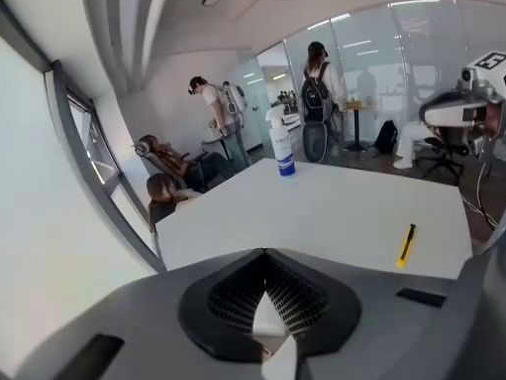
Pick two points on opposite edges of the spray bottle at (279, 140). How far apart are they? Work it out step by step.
Actual size ≈ 23.7 cm
Endpoints: (273, 107), (286, 176)
Size in the image = sqrt((286 - 273)^2 + (176 - 107)^2) = 70 px
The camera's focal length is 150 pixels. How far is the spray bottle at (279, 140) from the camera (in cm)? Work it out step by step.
Depth = focal length * actual size / size in the image = 150 * 23.7 / 70 = 50.8 cm
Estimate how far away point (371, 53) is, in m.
1.731
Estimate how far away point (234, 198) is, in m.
0.510
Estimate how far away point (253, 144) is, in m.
3.605
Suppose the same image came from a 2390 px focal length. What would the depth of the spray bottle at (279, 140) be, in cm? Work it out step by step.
Depth = focal length * actual size / size in the image = 2390 * 23.7 / 70 = 809.2 cm
